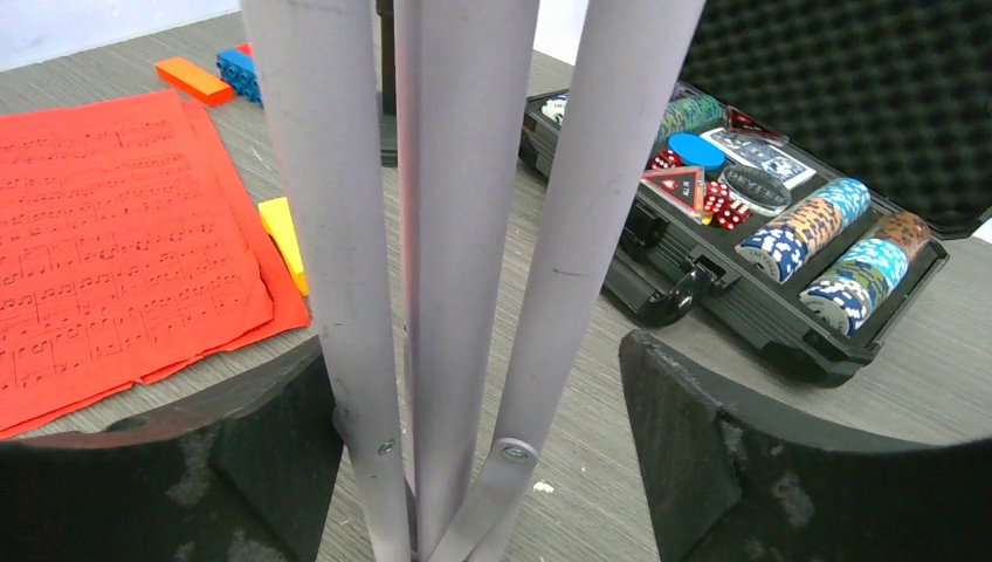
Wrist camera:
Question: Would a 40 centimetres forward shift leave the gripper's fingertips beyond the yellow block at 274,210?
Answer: Yes

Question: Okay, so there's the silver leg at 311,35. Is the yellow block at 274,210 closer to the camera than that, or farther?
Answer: Farther

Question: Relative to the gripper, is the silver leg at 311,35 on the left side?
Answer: Yes

